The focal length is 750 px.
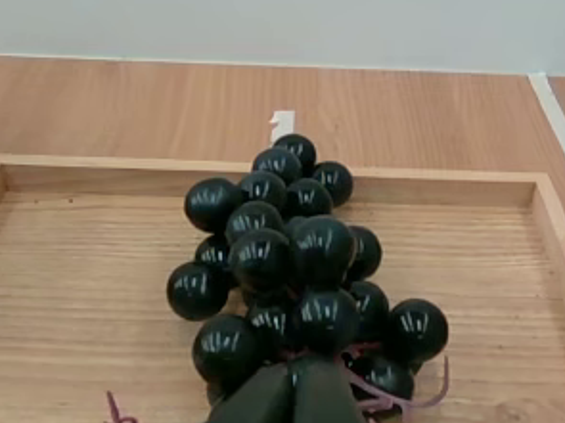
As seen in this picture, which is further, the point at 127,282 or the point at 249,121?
the point at 249,121

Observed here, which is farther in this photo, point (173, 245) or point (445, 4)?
point (445, 4)

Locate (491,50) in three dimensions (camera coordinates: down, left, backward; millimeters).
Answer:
(-105, -136, -470)

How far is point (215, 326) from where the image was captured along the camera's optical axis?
222mm

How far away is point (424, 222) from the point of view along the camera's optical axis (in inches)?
13.33

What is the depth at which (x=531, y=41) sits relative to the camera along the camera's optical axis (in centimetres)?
46.5

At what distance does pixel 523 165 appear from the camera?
391 millimetres

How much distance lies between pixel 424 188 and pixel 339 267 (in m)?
0.125

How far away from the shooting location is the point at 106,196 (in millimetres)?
357

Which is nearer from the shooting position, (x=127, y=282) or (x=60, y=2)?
(x=127, y=282)

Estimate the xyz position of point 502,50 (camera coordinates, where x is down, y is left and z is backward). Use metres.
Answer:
(-0.105, -0.144, -0.470)

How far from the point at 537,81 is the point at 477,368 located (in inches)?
10.41

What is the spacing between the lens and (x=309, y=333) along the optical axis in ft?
0.742

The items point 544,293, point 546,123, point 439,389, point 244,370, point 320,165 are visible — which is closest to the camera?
point 244,370

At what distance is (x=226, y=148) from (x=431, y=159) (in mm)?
111

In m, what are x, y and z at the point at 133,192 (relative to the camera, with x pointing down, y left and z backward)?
(-0.009, 0.068, -0.356)

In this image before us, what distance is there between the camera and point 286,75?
475 mm

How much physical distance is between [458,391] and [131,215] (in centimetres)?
16.7

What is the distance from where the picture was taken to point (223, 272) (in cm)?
26.4

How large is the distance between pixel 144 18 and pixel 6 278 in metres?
0.219

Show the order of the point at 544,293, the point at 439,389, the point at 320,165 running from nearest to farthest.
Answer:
the point at 439,389 → the point at 544,293 → the point at 320,165

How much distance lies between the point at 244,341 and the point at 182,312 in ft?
0.159

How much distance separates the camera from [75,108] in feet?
1.444
